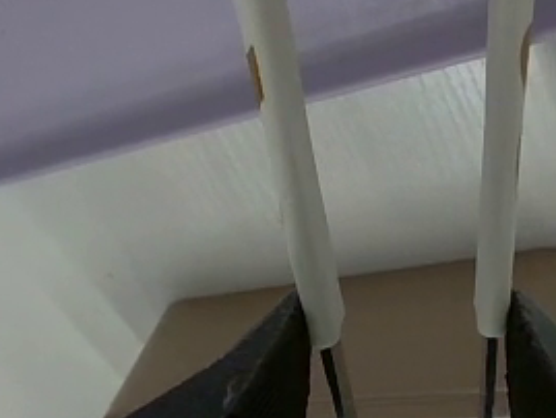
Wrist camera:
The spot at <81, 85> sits 0.257 meters from the camera.
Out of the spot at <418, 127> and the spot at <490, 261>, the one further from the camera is the spot at <418, 127>.
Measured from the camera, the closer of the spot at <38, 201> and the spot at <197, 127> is the spot at <197, 127>.
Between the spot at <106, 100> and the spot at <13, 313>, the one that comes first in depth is the spot at <106, 100>.
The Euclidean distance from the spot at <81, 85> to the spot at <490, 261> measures 0.158 meters.
